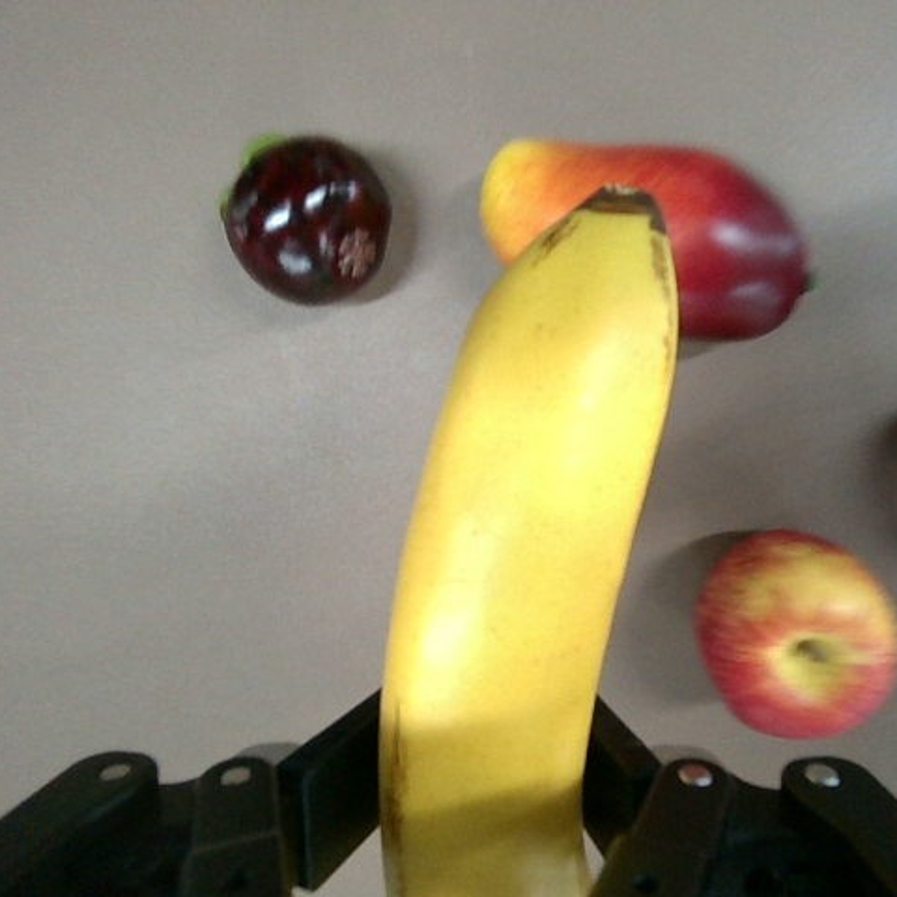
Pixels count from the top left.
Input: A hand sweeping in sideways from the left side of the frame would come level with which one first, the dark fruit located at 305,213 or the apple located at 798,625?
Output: The dark fruit
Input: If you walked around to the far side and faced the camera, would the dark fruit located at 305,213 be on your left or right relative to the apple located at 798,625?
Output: Right
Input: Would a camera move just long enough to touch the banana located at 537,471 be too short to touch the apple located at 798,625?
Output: Yes
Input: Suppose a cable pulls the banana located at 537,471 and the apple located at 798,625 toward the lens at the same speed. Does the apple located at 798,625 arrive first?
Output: No
